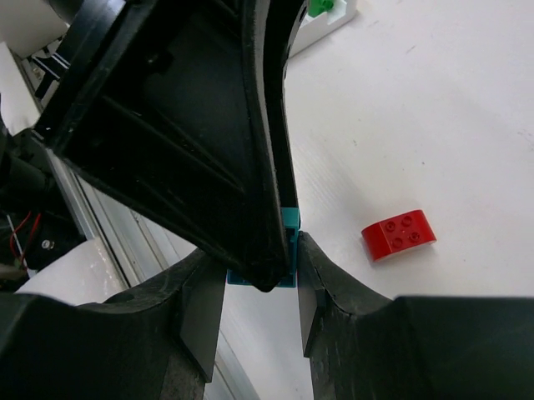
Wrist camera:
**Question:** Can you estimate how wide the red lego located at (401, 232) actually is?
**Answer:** Approximately 3.1 centimeters.

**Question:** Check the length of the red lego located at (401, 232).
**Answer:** Approximately 5.9 centimeters.

